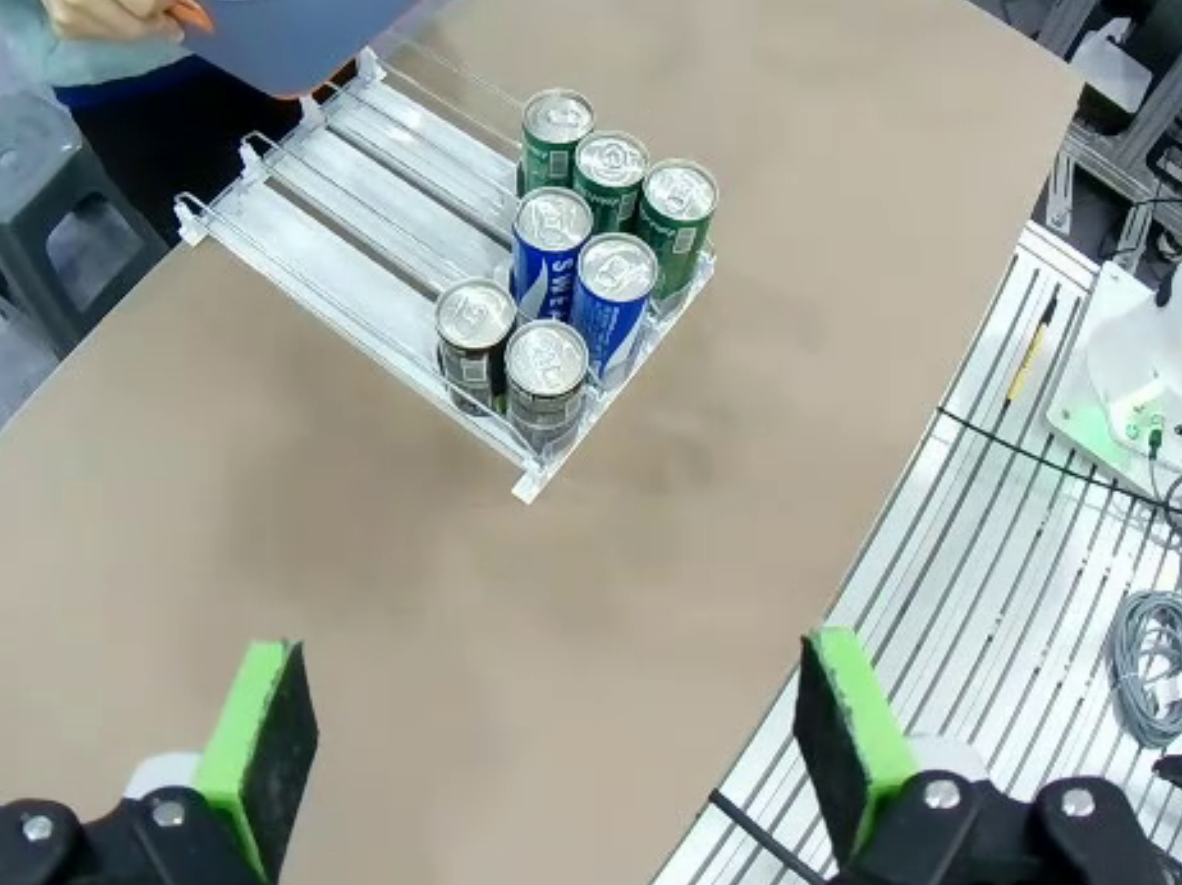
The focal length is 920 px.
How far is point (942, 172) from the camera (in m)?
0.817
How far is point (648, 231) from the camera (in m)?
0.633
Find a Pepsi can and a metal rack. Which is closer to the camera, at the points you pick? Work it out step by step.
Pepsi can: at (617, 269), depth ≈ 58.4 cm
Metal rack: at (379, 205), depth ≈ 76.0 cm
Comparison: 58.4 < 76.0
Answer: Pepsi can
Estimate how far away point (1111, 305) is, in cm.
91.1
